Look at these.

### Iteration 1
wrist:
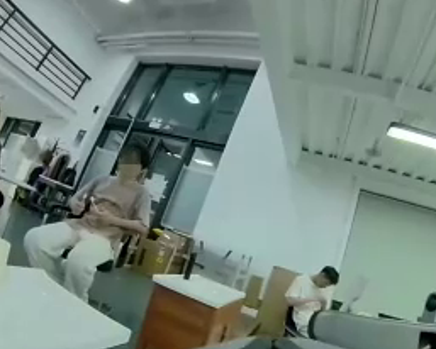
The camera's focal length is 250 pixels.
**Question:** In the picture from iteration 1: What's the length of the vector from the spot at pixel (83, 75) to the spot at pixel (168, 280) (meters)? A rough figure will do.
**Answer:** 6.7


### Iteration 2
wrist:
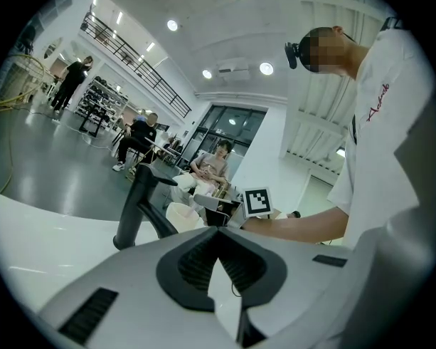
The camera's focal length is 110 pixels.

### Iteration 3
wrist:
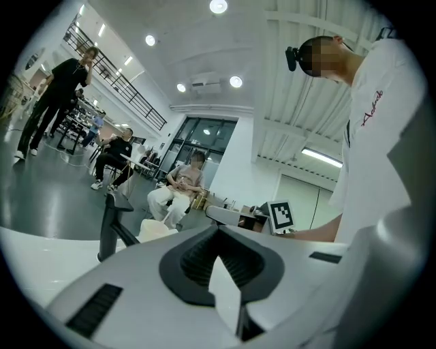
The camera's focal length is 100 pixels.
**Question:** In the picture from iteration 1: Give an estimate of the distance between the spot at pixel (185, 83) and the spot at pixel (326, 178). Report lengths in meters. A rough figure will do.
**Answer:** 3.9

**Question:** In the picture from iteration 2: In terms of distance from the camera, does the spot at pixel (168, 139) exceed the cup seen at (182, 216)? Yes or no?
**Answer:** yes

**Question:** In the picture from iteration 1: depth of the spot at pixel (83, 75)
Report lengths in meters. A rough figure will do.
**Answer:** 6.4

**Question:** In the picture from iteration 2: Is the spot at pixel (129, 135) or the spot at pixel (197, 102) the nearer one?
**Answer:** spot at pixel (129, 135)

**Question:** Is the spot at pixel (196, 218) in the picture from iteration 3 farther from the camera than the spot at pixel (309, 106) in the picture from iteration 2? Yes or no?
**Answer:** yes

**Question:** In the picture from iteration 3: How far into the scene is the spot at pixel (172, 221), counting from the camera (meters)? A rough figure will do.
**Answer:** 0.9

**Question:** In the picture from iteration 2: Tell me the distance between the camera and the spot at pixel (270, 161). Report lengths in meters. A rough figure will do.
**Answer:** 3.5

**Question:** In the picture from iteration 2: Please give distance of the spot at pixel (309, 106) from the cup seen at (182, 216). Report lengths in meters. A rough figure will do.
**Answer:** 2.4

